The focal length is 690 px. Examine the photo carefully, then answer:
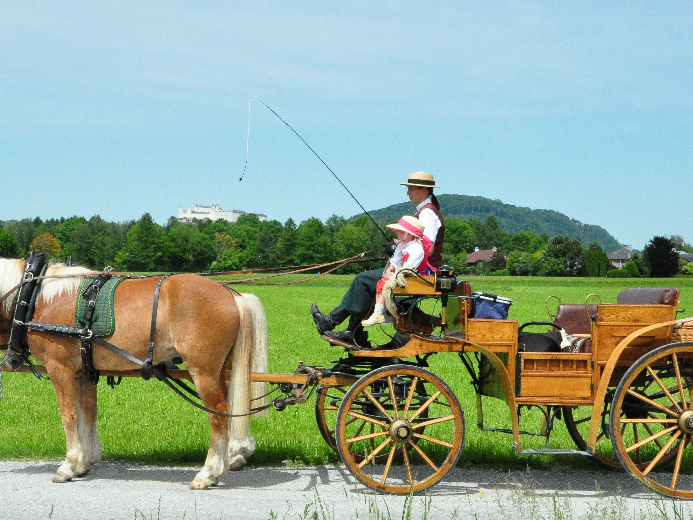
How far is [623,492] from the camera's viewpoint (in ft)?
19.9

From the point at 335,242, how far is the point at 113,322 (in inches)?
2096

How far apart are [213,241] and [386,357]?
198ft

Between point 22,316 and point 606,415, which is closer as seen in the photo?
point 22,316

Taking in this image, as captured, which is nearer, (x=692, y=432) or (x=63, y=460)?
(x=692, y=432)

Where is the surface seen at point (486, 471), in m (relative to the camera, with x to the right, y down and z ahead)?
(1.37, 2.07, 6.81)

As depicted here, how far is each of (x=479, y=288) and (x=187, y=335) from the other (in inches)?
1806

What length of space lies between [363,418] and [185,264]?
153 ft

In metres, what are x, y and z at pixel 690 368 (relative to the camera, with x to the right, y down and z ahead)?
(2.96, 0.94, 5.96)

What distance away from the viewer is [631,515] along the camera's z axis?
518 cm

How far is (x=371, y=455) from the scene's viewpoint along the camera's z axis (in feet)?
18.6

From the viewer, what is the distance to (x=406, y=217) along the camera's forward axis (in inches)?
238

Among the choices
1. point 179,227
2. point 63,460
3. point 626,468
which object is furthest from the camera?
point 179,227

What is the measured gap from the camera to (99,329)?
6130 mm

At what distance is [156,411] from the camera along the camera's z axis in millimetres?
9404

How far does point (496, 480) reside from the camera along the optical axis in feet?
21.0

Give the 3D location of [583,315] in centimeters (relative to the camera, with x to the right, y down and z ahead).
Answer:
(241, 56, 705)

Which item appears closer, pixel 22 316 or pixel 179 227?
pixel 22 316

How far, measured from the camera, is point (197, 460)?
7.12 m

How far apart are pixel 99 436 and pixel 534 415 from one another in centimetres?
575

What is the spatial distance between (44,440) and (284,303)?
29.3 metres

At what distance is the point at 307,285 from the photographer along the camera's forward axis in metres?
61.2

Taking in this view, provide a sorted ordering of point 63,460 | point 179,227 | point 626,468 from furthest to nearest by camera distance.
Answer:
point 179,227
point 63,460
point 626,468
